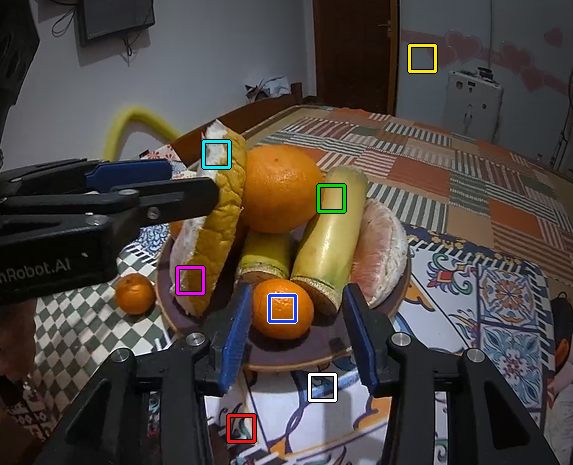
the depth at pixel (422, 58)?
52.8 in.
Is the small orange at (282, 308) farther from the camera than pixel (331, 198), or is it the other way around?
Pixel (331, 198).
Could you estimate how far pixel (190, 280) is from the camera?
5.4 in.
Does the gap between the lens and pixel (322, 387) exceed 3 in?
Yes.
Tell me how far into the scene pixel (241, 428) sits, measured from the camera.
4.4 in.
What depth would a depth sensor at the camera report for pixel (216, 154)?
5.2 in.
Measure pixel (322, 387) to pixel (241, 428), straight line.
2.1 in.
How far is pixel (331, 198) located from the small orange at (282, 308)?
3.3 in.
